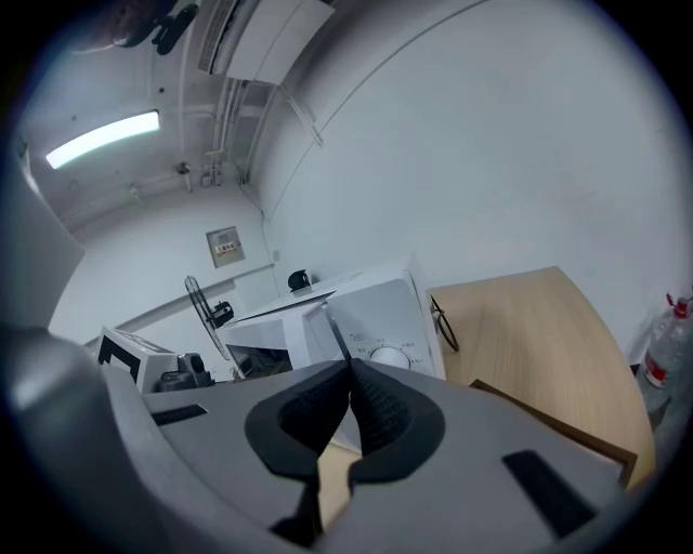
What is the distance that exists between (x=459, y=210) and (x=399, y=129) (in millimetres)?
607

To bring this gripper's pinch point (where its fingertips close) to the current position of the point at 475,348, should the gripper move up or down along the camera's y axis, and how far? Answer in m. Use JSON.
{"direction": "down", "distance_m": 0.119}

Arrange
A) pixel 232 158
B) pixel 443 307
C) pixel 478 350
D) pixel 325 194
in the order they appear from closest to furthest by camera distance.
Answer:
pixel 478 350
pixel 443 307
pixel 325 194
pixel 232 158

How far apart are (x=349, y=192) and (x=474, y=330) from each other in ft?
3.923

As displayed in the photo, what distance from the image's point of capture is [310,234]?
1722 mm

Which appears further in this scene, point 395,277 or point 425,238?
point 425,238

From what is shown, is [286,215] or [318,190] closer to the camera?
[318,190]

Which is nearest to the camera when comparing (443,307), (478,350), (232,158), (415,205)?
(478,350)

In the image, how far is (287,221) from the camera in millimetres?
1990

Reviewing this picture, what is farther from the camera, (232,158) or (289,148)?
(232,158)

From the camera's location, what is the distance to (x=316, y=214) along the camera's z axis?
1.545 metres

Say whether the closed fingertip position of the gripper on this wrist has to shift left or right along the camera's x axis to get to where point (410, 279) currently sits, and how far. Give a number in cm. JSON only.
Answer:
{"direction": "right", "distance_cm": 6.4}

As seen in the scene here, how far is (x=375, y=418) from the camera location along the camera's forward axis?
2.87 inches

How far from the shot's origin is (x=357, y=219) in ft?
4.008

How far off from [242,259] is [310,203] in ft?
5.291

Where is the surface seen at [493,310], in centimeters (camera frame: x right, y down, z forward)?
(47.2, 10.6, 43.1)

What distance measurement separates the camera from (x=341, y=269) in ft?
5.076

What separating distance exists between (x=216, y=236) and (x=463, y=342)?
122.09 inches

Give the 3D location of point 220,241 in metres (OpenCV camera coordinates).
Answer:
(-2.037, -0.571, 2.175)

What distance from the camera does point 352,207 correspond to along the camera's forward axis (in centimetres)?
121.8

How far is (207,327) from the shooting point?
3.764 ft

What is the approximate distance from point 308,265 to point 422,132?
5.580ft

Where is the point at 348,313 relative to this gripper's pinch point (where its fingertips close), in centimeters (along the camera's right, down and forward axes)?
(0.6, -1.8, 5.4)

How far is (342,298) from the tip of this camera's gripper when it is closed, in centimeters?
6.2

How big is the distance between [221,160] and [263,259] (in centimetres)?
173.0

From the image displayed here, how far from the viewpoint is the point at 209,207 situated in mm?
2085

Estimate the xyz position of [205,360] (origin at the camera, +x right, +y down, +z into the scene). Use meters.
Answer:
(-2.174, 1.256, 1.843)
